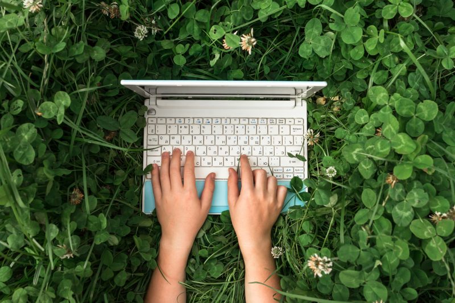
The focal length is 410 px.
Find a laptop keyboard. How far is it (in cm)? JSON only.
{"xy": [230, 144], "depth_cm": 66.1}
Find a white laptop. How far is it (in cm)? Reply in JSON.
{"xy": [226, 129], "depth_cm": 65.9}
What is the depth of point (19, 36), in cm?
53.9
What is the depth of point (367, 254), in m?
0.551
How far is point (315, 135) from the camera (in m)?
0.662
